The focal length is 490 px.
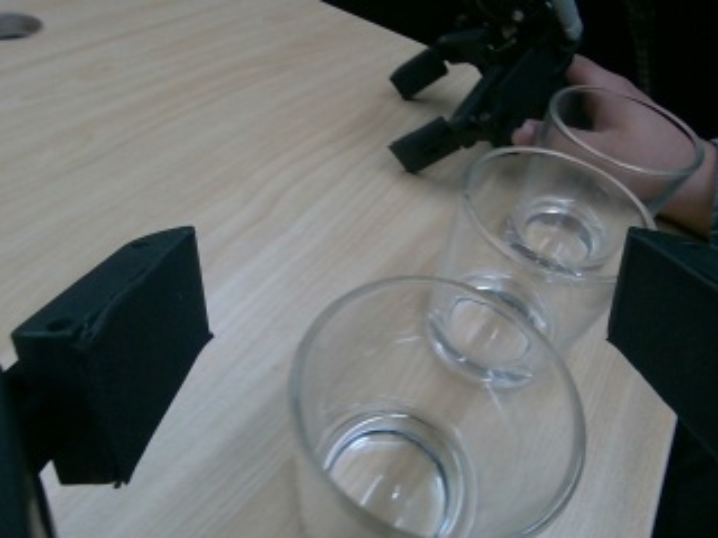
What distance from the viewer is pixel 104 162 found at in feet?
0.953

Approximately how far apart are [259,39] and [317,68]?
0.211 feet

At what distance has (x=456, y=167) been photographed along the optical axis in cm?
32.9

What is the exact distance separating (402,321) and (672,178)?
143 mm

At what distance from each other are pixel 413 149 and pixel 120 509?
23.3cm

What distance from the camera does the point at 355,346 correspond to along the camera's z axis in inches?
6.18

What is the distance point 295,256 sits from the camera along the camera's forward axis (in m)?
0.257

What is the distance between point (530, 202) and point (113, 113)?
0.888 ft

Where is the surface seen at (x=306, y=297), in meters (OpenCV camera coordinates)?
(-0.026, 0.014, 0.240)

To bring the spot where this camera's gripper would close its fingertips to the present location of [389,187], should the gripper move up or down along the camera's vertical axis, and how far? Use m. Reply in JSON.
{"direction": "up", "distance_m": 0.047}

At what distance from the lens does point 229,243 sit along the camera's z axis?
258 mm

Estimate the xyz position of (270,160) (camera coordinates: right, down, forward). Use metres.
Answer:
(-0.055, -0.069, 0.310)

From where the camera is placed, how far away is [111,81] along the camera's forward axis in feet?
1.139

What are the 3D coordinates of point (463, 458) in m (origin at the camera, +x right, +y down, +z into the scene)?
(0.040, 0.072, 0.183)

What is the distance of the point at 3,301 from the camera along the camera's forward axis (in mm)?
221

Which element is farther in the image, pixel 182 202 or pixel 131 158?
pixel 131 158

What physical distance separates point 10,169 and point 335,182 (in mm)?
181

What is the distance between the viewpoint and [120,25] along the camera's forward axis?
0.404 meters

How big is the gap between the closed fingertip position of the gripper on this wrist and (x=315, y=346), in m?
0.039

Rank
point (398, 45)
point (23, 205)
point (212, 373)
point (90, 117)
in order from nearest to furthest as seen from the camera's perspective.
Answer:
point (212, 373)
point (23, 205)
point (90, 117)
point (398, 45)

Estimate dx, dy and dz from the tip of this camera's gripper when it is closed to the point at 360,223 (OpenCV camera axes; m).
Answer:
(-0.008, -0.022, 0.174)

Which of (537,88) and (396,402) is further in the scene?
(537,88)

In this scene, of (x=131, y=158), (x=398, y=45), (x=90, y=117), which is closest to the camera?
(x=131, y=158)

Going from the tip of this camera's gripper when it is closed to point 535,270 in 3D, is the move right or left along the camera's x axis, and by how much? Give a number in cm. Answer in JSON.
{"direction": "right", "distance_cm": 4.7}

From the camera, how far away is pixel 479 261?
166mm

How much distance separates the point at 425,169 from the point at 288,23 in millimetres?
227
